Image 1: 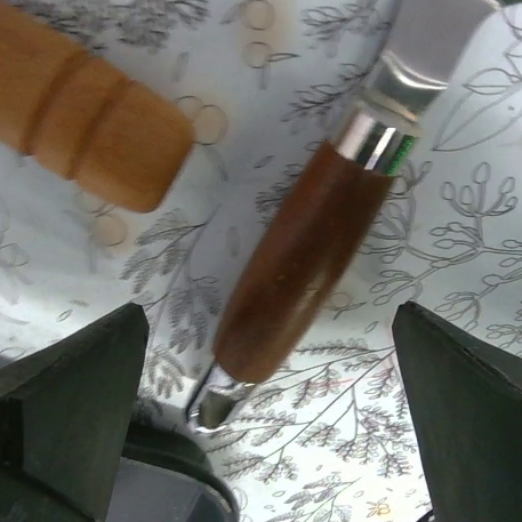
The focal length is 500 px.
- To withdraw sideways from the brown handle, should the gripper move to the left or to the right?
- right
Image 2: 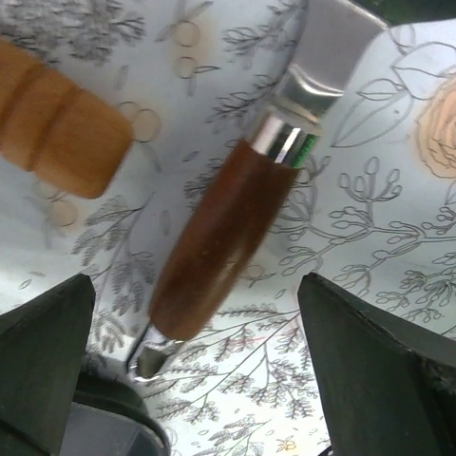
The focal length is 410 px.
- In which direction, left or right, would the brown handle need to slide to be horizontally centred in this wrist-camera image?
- right
